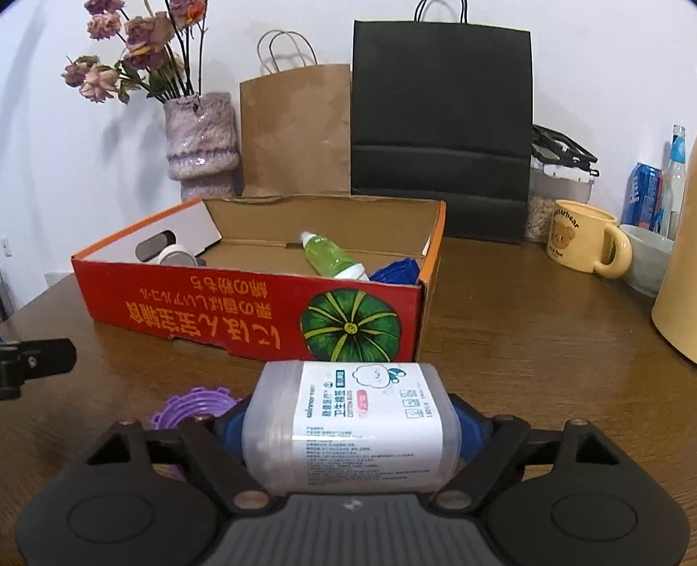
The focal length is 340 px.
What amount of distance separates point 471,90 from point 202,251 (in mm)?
427

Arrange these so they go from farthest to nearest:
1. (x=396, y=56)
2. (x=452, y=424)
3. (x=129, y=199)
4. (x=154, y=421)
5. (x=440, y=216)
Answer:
(x=129, y=199), (x=396, y=56), (x=440, y=216), (x=154, y=421), (x=452, y=424)

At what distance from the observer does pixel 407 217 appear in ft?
1.25

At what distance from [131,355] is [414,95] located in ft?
1.48

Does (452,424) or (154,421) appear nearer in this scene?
(452,424)

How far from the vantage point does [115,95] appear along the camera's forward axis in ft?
1.43

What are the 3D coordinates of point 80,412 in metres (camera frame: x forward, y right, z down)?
(0.174, -0.190, 0.084)

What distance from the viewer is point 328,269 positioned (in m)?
0.32

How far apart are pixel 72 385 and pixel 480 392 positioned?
303 mm

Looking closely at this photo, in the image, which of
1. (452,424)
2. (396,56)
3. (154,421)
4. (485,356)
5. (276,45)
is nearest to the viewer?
(452,424)

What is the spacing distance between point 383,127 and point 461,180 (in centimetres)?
13.0

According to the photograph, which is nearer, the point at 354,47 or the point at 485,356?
the point at 485,356

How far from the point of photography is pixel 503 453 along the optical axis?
0.07 meters

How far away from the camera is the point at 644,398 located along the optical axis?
170 mm

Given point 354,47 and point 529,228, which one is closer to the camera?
point 354,47

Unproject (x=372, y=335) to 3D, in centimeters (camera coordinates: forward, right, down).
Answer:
(18.9, 1.3, 2.9)

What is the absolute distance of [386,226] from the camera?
39.4 cm

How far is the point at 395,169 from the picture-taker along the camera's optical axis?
0.46 m

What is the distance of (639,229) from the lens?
35.9 centimetres

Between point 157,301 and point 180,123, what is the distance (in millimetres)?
398

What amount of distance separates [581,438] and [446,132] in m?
0.44

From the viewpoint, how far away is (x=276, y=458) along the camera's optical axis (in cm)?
9.7

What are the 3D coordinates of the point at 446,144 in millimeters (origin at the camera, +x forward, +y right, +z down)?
(435, 133, -193)
